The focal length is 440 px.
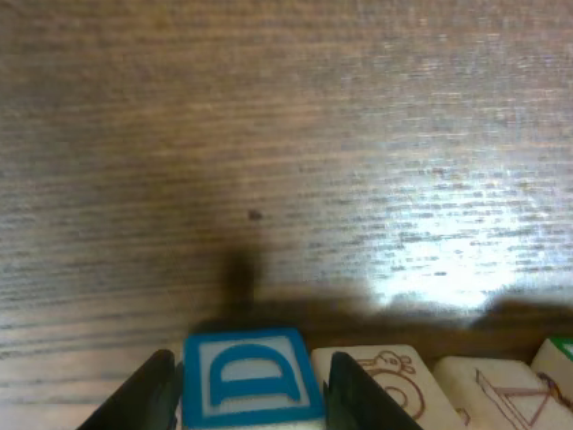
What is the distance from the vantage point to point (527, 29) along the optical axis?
97mm

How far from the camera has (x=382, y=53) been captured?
0.09 meters

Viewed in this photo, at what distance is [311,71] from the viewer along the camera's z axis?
9.1cm

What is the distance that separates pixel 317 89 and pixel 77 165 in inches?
2.06

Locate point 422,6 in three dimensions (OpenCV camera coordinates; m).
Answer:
(0.027, -0.042, 0.090)

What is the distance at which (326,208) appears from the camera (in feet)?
0.34

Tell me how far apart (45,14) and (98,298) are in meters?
0.06

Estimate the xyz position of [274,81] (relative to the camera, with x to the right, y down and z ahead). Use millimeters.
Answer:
(-2, -27, 90)

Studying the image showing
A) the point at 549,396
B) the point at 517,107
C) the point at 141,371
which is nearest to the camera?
the point at 141,371

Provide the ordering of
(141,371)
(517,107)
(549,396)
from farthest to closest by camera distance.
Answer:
1. (549,396)
2. (517,107)
3. (141,371)

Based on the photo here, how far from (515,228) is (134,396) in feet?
0.33

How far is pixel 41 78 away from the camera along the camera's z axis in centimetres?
8.1

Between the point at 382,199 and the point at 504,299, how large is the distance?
0.05 metres

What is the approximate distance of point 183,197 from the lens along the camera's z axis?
96 millimetres

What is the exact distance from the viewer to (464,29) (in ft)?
0.31

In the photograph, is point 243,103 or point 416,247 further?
point 416,247

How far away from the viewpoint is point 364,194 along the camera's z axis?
10.5 centimetres

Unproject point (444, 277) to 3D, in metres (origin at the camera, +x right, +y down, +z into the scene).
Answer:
(0.041, 0.016, 0.120)

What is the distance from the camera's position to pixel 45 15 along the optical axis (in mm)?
77

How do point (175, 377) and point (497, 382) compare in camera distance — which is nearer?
point (175, 377)

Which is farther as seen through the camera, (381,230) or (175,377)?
(381,230)

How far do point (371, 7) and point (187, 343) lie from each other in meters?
0.08
